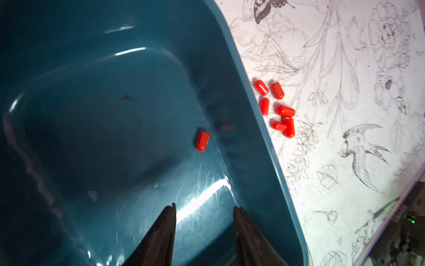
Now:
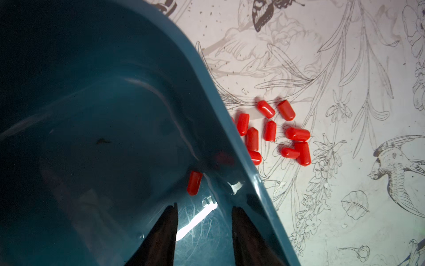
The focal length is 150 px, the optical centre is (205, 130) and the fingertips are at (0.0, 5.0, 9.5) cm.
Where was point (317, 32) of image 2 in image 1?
[304, 31]
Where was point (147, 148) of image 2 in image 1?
[167, 106]
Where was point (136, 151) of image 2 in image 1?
[157, 108]
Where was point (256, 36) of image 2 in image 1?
[256, 27]
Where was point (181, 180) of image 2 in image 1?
[192, 138]
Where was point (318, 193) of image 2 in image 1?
[299, 163]
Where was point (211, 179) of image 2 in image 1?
[217, 139]
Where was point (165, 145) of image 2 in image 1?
[181, 106]
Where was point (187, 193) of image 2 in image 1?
[197, 149]
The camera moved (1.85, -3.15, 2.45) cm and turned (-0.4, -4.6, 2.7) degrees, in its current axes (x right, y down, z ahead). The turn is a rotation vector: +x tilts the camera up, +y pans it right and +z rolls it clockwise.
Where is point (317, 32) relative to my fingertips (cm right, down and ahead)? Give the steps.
Match in image 1: (304, 31)
Lens distortion: small
Without the rotation = (304, 31) rotated by (0.4, 4.6, -2.7) degrees = (318, 19)
Shift in y = 19 - 32 = -13 px
Pixels from centre = 19 - 130 = -111 px
Depth = (focal length × move down - pixels from centre × move ahead) / shift = (150 × (-3.15) - (-111) × 2.45) / (-13) = (-472.5 - (-271.95)) / (-13) = -200.55 / (-13) = 15.4 cm
Right of the camera ≈ 11.7 cm
Down from the camera ≈ -9.5 cm
From the fingertips = (right, down, depth) - fingertips = (11.7, -9.5, 15.4) - (0.0, 5.0, 9.5) = (11.7, -14.5, 5.9) cm
Is that point where the fingertips would close? no
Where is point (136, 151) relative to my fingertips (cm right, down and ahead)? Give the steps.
Match in image 1: (157, 108)
Lens distortion: small, but non-square pixels can throw off triangulation
Depth ≈ 11.3 cm
Right of the camera ≈ -5.1 cm
Down from the camera ≈ 1.4 cm
From the fingertips = (right, down, depth) - fingertips = (-5.1, 1.4, 11.3) - (0.0, 5.0, 9.5) = (-5.1, -3.6, 1.8) cm
Is that point where the fingertips would close? no
